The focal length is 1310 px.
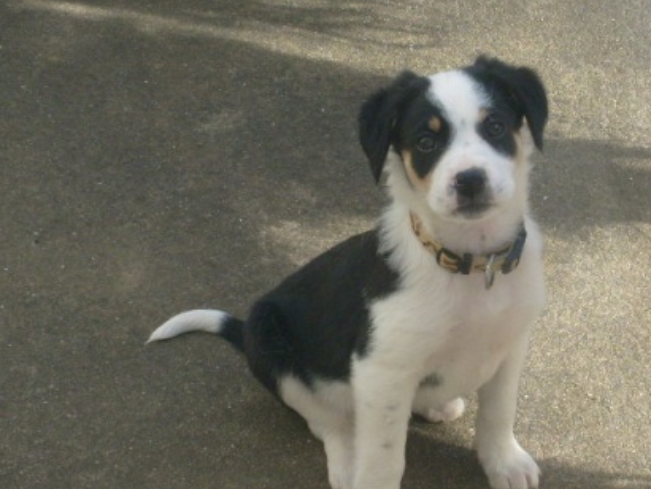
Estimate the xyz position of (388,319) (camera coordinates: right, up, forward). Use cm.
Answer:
(14, -16, 284)

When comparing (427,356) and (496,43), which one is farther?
(496,43)

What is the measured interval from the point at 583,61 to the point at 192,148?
141 cm

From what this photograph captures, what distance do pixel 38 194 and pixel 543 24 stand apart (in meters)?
1.90

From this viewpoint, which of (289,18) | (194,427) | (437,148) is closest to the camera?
(437,148)

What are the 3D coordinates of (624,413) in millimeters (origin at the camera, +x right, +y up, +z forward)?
(777, -439, 3373)

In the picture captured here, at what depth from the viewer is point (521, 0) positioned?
480 centimetres

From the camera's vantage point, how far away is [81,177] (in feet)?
13.3

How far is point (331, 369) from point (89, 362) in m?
0.77

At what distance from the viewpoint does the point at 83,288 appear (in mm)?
3687

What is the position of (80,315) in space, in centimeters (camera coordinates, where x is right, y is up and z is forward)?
(-67, -19, 361)

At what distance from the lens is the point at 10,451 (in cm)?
325

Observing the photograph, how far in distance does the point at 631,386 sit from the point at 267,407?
0.96 meters

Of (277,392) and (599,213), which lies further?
(599,213)

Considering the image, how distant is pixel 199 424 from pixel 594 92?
1893 mm

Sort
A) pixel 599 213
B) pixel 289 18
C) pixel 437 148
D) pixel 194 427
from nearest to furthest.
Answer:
1. pixel 437 148
2. pixel 194 427
3. pixel 599 213
4. pixel 289 18

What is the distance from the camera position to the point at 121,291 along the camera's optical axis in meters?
3.68

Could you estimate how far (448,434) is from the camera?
3379mm

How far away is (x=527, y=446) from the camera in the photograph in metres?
3.30

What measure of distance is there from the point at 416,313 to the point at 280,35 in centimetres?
204

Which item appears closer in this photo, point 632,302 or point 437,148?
point 437,148

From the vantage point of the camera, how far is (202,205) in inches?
155

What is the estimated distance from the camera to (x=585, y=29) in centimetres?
467
